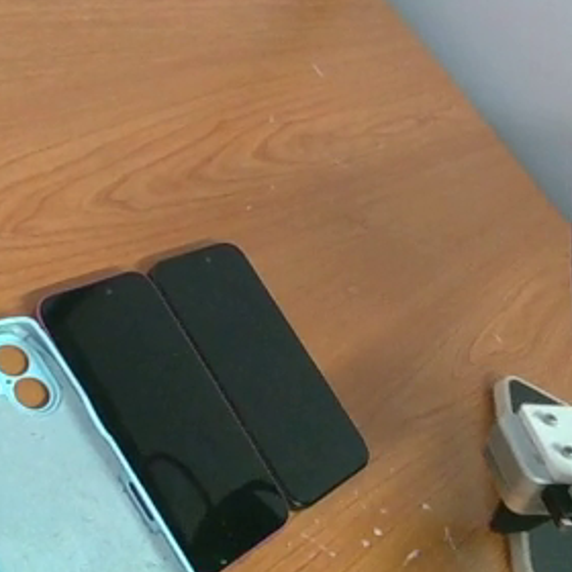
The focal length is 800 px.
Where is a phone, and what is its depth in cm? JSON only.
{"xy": [144, 376], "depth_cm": 37.5}
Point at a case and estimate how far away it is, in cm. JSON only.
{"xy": [35, 483], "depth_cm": 32.2}
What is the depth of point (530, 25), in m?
0.775
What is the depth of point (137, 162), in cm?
46.7
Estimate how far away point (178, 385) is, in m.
0.384
